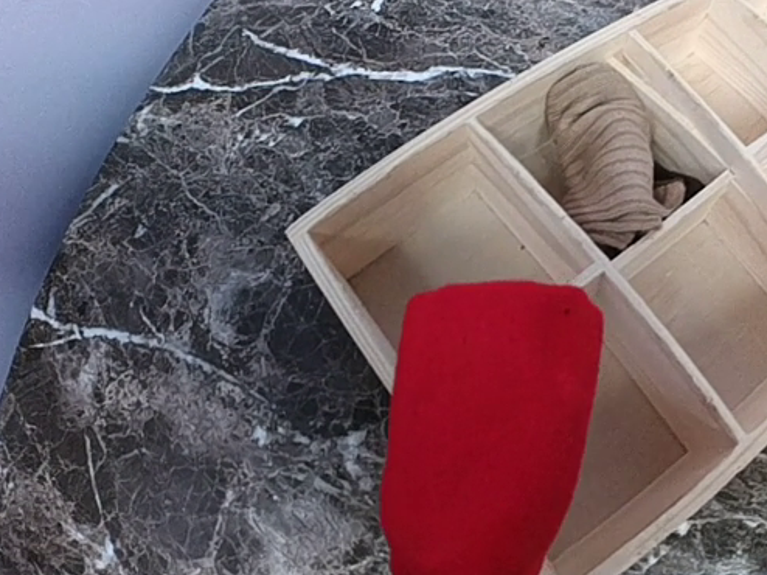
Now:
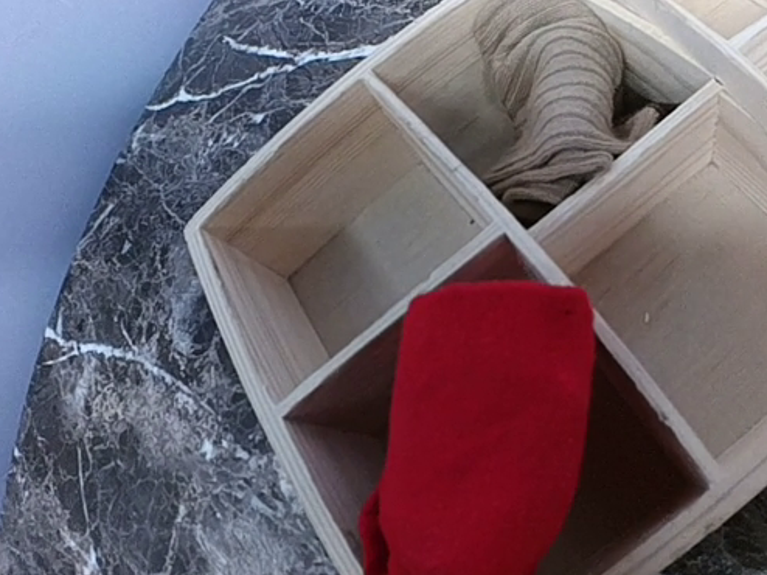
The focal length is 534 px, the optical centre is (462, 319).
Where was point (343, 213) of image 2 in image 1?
[409, 228]
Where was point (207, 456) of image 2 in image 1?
[260, 442]
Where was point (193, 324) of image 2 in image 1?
[235, 315]
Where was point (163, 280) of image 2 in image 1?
[194, 269]
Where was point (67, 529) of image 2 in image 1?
[72, 521]
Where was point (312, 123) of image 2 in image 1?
[422, 153]
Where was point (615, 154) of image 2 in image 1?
[663, 218]
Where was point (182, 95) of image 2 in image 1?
[197, 82]
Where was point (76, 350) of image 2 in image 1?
[78, 334]
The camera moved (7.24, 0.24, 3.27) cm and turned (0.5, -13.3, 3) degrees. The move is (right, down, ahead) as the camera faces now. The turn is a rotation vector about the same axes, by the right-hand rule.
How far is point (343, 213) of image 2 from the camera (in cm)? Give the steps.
In image 1: (409, 228)
Lens distortion: small
Corrected for the turn = (409, 228) rotated by (-0.5, 13.3, -3) degrees = (529, 232)
Shift in x = 529 - 343 = 186 px
Pixels from centre = 529 - 462 = 67 px
Depth = (focal length · move right - pixels from centre · move ahead) / shift = (534 · 7.24 - 67 · 3.27) / 186 = (3866.16 - 219.09) / 186 = 3647.07 / 186 = 19.6 cm
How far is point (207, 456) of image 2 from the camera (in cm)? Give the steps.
In image 1: (260, 442)
Lens distortion: too large to triangulate
Depth by eye ≈ 19.8 cm
